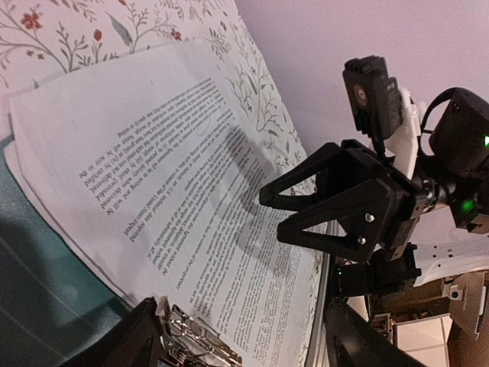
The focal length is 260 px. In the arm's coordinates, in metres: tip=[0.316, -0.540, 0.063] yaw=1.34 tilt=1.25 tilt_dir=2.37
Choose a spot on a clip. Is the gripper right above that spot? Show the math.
Clip: at (195, 339)
Going straight down, the gripper lands at: (165, 310)
Error right in the picture ≈ 0.023 m
Error up in the picture ≈ -0.016 m
Picture right, in the arm's axes = (cos(yaw), sin(yaw)) = (cos(1.34), sin(1.34)) = (0.229, 0.973)
Picture up, in the arm's axes = (-sin(yaw), cos(yaw)) = (-0.973, 0.229)
Move = error right × picture right + error up × picture up = 0.023 × (0.229, 0.973) + (-0.016) × (-0.973, 0.229) = (0.021, 0.019) m
New position = tip + move = (0.316, -0.540) + (0.021, 0.019) = (0.337, -0.521) m
Distance to move = √(0.021² + 0.019²) = 0.028 m
Lined up (within 0.02 m)? 0.028 ≥ 0.02, so no
